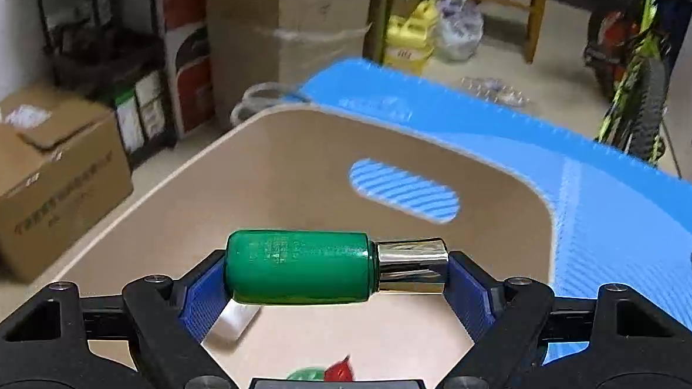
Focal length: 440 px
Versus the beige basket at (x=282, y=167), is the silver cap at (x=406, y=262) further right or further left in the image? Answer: right
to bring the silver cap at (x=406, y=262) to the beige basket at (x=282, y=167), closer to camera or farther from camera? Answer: farther
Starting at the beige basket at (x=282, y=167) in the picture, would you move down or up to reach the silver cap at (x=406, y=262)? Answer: down
